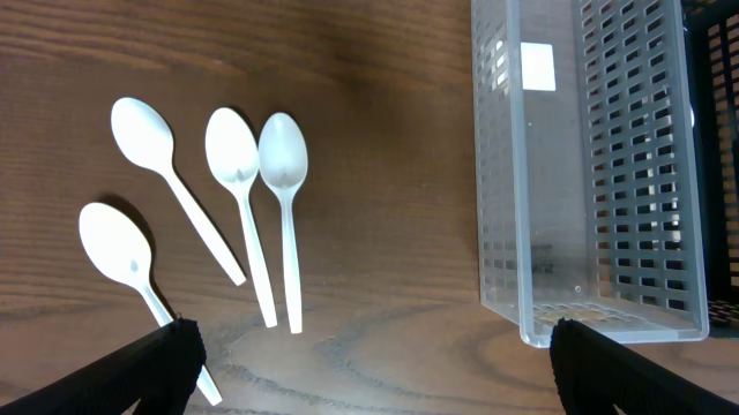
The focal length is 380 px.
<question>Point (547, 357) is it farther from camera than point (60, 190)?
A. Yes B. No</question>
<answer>A.</answer>
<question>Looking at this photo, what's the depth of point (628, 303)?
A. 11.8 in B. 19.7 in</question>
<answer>A.</answer>
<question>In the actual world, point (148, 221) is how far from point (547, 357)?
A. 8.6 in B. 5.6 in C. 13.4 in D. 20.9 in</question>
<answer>C.</answer>
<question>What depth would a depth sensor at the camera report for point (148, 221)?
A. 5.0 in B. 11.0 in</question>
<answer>B.</answer>
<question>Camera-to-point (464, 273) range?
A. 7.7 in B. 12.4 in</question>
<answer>B.</answer>
